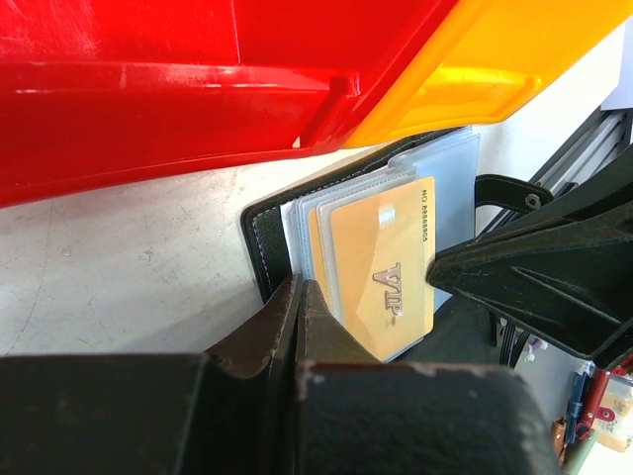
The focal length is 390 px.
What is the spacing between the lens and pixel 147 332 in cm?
11.7

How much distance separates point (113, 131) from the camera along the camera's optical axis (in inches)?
2.55

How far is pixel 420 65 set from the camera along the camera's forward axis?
93 mm

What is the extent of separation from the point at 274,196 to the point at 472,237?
0.14 meters

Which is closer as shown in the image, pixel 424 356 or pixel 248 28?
pixel 248 28

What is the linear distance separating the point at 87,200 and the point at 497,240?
0.543ft

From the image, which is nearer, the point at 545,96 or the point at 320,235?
the point at 320,235

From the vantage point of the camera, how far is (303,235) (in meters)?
0.14

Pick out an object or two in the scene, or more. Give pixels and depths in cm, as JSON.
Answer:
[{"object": "tan VIP credit card", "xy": [380, 267], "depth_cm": 17.2}]

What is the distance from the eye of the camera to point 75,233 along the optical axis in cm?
9.9

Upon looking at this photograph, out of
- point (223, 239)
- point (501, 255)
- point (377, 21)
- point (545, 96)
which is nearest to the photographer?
point (377, 21)

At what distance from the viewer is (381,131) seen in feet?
0.38

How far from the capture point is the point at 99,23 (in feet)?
0.30

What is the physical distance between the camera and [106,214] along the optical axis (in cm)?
10.3

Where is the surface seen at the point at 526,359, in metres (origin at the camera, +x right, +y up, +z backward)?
(0.216, -0.120, -0.392)

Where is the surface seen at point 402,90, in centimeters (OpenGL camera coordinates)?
(2.2, 3.9, -9.9)

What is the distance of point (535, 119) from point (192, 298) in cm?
30.0
